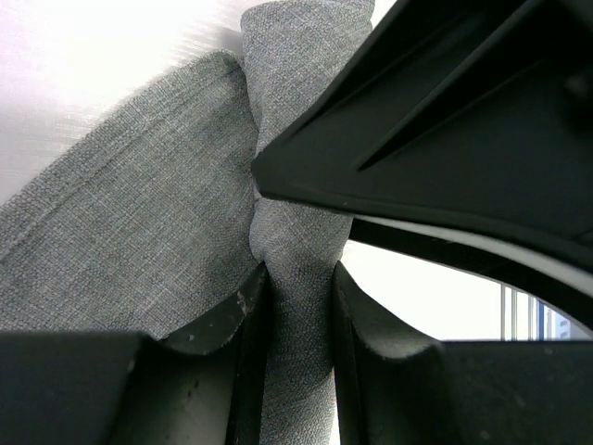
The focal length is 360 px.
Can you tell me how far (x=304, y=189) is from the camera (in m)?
0.097

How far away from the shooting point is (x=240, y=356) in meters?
0.071

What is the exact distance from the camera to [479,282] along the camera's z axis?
0.840 ft

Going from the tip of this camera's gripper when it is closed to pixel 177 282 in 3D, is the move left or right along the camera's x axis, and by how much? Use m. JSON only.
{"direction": "left", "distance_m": 0.042}

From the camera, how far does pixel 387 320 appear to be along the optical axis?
0.089m

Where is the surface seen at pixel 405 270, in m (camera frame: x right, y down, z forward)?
(0.059, 0.026, 0.207)

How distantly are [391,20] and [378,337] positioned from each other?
7.5 cm

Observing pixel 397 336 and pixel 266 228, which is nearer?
pixel 397 336

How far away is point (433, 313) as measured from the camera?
223 mm

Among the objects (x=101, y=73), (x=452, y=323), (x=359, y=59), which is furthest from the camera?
(x=452, y=323)

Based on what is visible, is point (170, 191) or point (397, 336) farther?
point (170, 191)

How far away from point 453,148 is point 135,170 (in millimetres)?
98

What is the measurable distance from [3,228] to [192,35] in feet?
0.294

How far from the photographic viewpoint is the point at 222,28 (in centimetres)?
14.1

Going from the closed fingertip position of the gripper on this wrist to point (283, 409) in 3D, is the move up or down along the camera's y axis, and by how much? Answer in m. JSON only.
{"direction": "down", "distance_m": 0.046}

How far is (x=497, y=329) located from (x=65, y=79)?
300 millimetres

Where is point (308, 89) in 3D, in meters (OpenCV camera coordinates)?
(0.002, -0.046, 0.124)

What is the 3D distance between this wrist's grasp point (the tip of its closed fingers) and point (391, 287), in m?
0.073

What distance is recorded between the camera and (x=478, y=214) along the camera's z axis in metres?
0.070

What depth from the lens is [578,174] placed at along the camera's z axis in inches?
2.46

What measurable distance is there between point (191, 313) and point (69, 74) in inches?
3.43

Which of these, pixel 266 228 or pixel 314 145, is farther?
pixel 266 228

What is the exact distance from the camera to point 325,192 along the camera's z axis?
0.092m

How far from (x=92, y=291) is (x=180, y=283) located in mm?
28

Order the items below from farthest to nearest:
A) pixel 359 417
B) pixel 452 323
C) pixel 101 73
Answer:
1. pixel 452 323
2. pixel 101 73
3. pixel 359 417

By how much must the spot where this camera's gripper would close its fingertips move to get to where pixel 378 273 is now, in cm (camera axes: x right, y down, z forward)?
(4.3, 0.7, 4.4)

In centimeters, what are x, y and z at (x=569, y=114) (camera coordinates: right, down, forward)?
(5.0, -2.0, 6.7)
